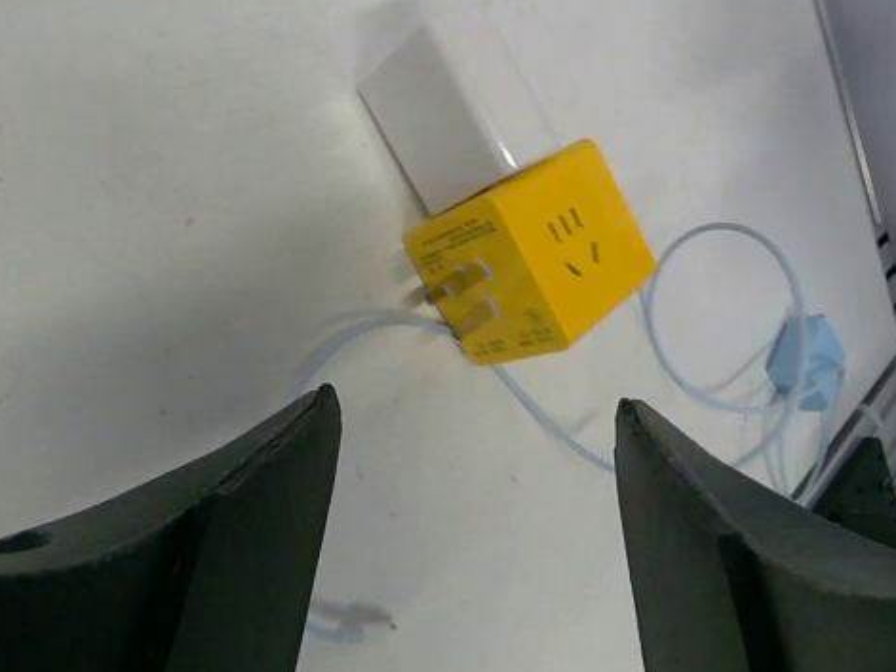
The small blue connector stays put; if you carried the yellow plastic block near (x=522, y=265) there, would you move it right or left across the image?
Right.
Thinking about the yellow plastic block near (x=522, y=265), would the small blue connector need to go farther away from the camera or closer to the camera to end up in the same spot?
Closer.
